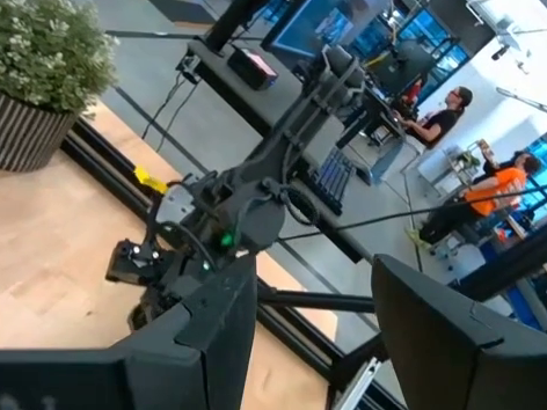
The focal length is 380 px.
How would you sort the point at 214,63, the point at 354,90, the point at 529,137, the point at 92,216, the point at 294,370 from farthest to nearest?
the point at 529,137 → the point at 214,63 → the point at 294,370 → the point at 92,216 → the point at 354,90

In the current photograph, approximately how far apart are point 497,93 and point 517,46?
53.7cm

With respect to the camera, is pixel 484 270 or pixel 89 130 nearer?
pixel 484 270

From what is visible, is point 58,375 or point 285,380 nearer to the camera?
point 58,375

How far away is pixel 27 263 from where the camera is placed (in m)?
0.45

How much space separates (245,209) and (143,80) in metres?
2.77

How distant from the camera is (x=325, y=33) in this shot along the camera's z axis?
105.6 cm

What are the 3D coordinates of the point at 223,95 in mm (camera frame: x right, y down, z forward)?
(-130, -285, 983)

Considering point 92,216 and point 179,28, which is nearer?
point 92,216

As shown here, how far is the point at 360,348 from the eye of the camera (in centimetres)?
64.7

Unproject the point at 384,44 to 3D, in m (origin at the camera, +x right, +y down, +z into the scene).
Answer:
(1.302, -1.885, 4.366)

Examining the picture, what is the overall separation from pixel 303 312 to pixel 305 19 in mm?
677

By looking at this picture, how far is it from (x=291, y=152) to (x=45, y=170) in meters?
0.37

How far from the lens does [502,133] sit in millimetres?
4608

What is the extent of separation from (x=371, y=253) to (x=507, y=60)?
4593 mm

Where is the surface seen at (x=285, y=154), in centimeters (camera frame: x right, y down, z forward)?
(1.6, -6.3, 46.9)

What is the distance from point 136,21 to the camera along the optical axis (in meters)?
3.41

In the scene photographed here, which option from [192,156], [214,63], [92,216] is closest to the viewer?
[92,216]

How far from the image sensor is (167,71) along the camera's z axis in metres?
3.16

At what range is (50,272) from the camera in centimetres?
46.6

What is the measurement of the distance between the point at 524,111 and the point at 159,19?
4.33 m

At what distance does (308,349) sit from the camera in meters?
0.67

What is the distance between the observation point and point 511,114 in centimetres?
451.4
